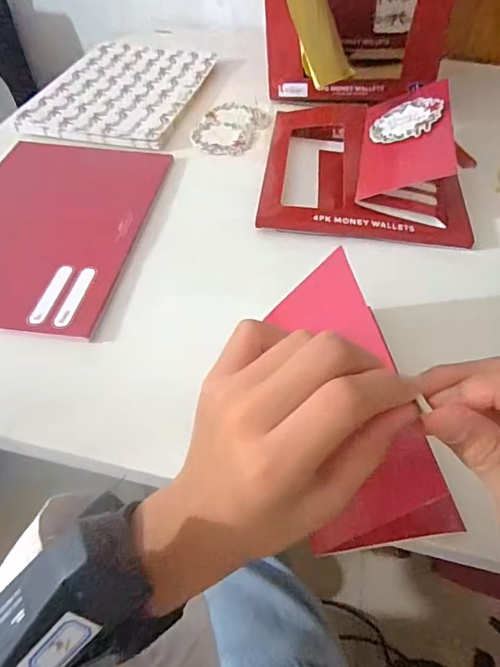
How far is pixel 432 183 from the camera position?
43.6cm

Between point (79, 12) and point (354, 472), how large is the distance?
3.132 ft

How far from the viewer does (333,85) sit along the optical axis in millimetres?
583

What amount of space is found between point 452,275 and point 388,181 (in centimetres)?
11.1

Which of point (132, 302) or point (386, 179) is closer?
point (132, 302)

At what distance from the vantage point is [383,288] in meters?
0.38

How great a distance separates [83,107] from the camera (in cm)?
56.8

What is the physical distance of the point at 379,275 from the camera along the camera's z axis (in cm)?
38.9

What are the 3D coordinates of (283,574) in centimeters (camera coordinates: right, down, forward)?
(3.0, 21.4, 41.6)

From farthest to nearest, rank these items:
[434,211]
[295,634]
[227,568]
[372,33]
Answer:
[372,33] > [434,211] > [295,634] > [227,568]

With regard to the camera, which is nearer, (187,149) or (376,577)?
(187,149)

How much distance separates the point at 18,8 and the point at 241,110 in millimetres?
550

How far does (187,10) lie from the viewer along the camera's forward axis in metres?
0.77

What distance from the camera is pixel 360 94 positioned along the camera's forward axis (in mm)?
581

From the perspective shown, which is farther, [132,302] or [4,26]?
[4,26]

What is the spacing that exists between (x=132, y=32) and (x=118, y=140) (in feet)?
1.40

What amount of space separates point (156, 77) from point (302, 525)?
2.077 feet

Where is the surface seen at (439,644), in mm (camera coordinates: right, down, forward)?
(284, 466, 702)

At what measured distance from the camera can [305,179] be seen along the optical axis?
481mm

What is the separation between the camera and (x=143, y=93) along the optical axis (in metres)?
0.60

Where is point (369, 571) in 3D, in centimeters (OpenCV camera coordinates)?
(18.9, 37.7, 74.4)

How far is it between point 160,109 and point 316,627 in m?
0.57

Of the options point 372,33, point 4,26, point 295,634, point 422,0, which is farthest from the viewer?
point 4,26
